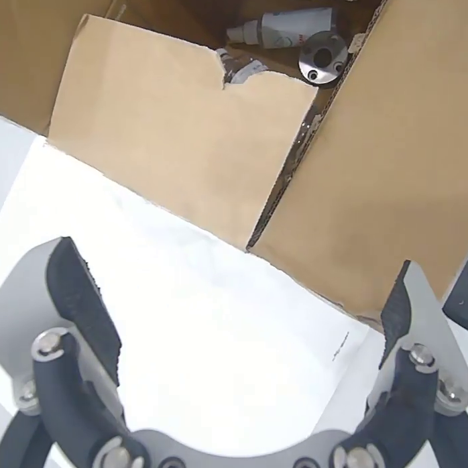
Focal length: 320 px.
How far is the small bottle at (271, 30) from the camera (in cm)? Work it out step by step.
Real size ≈ 13.6 cm
Endpoints: (227, 35), (336, 24)
Size in pixels = sqrt((336 - 227)^2 + (35 - 24)^2) = 110 px
Depth = focal length * real size / size in pixels = 320 * 13.6 / 110 = 39.6 cm
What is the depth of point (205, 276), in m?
0.41
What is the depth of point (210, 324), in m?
0.40
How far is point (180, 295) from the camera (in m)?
0.42
